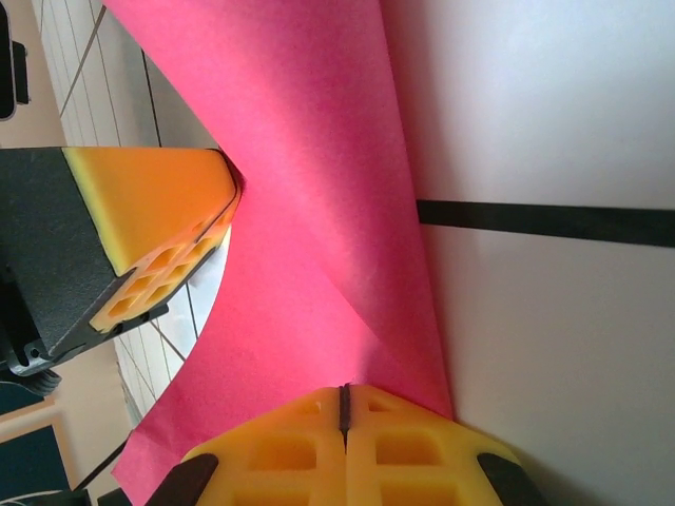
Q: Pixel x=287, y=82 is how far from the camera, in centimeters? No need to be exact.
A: 7
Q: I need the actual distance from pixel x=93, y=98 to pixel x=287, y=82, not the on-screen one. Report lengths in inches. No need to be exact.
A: 13
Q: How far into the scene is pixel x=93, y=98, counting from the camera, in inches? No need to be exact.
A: 13
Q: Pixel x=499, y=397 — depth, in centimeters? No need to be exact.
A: 7
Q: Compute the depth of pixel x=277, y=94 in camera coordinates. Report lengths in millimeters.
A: 69
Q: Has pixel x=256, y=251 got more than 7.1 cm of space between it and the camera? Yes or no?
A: Yes.
